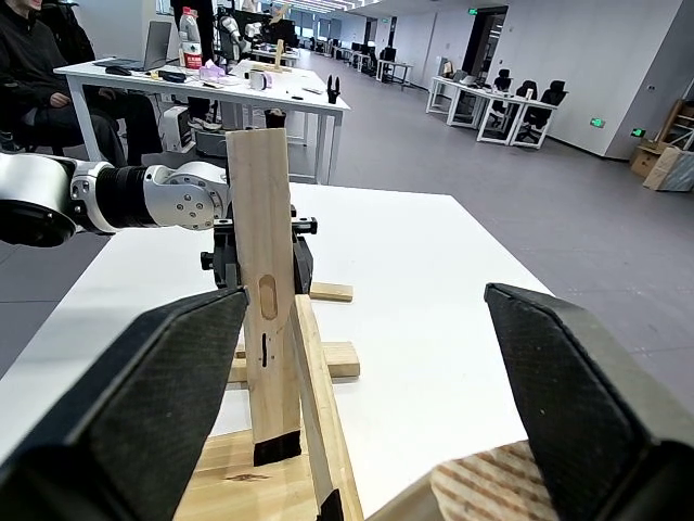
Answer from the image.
> Point (171, 499) — depth in inches? Answer in a sentence.
The range from the camera to point (171, 499) is 2.5 in.
> How far into the scene is point (33, 401), counting from the camera in inches? Answer in a sentence.
Measured from the camera, point (33, 401) is 11.2 in away.
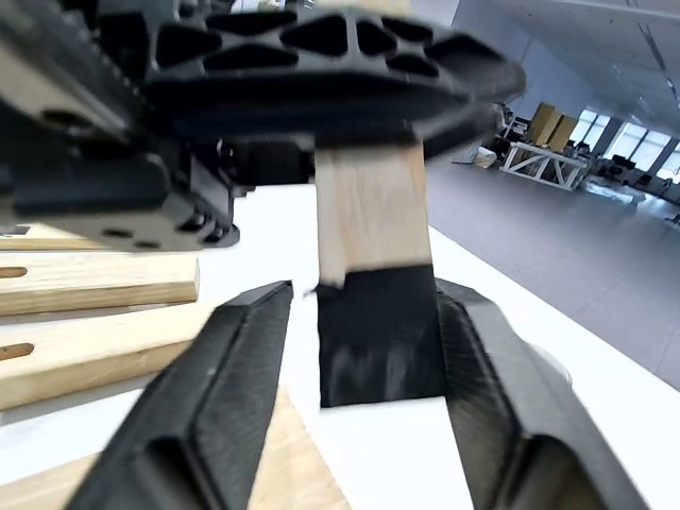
> Point (287, 304) — depth in inches? Answer in a sentence.
The range from the camera to point (287, 304) is 3.8 in.
> How far into the scene is point (49, 243), counting from the camera in inches? Answer in a sentence.
Measured from the camera, point (49, 243) is 9.6 in away.
